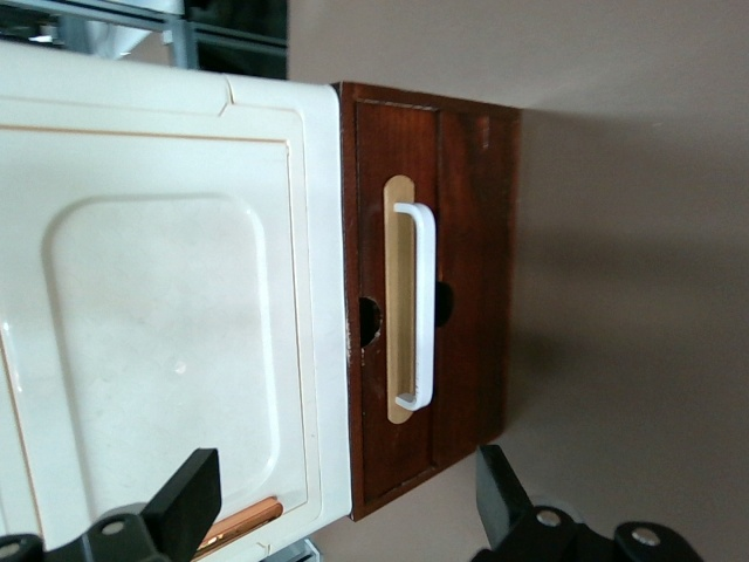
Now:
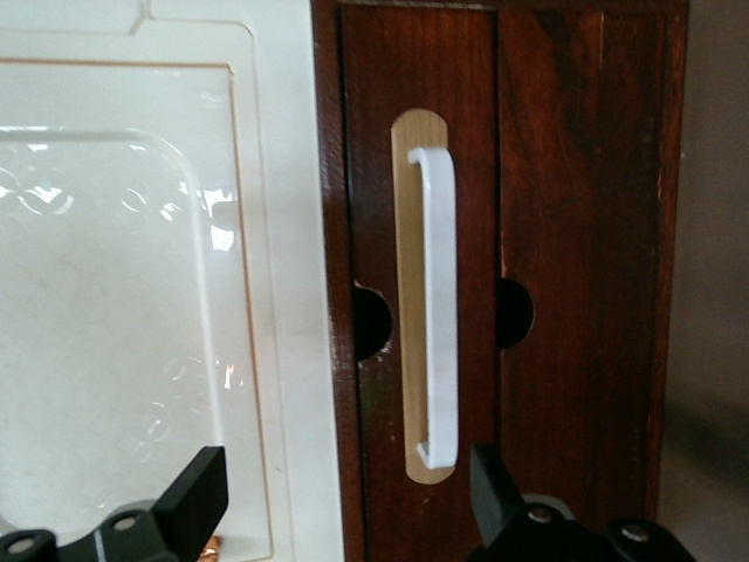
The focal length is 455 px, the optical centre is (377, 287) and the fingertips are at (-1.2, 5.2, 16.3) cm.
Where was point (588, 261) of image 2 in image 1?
[479, 267]
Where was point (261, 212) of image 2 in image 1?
[305, 250]
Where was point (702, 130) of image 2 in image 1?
[530, 188]
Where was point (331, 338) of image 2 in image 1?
[347, 335]
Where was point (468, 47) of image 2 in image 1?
[423, 134]
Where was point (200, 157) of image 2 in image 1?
[265, 210]
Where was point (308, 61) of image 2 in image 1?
[337, 140]
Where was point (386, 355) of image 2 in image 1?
[377, 341]
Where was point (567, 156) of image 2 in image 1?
[470, 203]
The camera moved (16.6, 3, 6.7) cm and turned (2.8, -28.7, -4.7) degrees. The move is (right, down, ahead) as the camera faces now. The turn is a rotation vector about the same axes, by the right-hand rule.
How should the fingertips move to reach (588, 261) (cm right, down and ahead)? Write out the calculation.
Match in image 1: (479, 267)
Lens distortion: small
Corrected for the turn = (479, 267) rotated by (-2.8, 28.7, 4.7) degrees = (778, 309)
Parallax in x = 778 − 588 = 190 px
Pixels from centre = 778 − 377 = 401 px
Depth = (focal length × move right − pixels from centre × move ahead) ÷ parallax = (455 × 16.6 − 401 × 6.7) ÷ 190 = (7553 − 2686.7) ÷ 190 = 4866.3 ÷ 190 = 25.6 cm
Right of the camera = (x − centre x) × depth ÷ focal length = (588 − 377) × 25.6 ÷ 455 = 11.9 cm
Down from the camera = (y − centre y) × depth ÷ focal length = (261 − 287) × 25.6 ÷ 455 = -1.5 cm
From the fingertips = (right, down, depth) − fingertips = (11.9, -1.5, 25.6) − (-1.2, 5.2, 16.3) = (13.1, -6.7, 9.3) cm
Between the fingers? no
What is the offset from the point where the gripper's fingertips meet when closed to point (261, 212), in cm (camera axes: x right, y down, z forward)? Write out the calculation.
Match in image 1: (305, 250)
Lens distortion: small
Corrected for the turn = (305, 250) rotated by (-2.8, 28.7, 4.7) degrees = (542, 275)
Parallax in x = 542 − 261 = 281 px
Pixels from centre = 542 − 377 = 165 px
Depth = (focal length × move right − pixels from centre × move ahead) ÷ parallax = (455 × 16.6 − 165 × 6.7) ÷ 281 = (7553 − 1105.5) ÷ 281 = 6447.5 ÷ 281 = 22.9 cm
Right of the camera = (x − centre x) × depth ÷ focal length = (261 − 377) × 22.9 ÷ 455 = -5.8 cm
Down from the camera = (y − centre y) × depth ÷ focal length = (212 − 287) × 22.9 ÷ 455 = -3.8 cm
From the fingertips = (right, down, depth) − fingertips = (-5.8, -3.8, 22.9) − (-1.2, 5.2, 16.3) = (-4.6, -9.0, 6.6) cm
Between the fingers? no
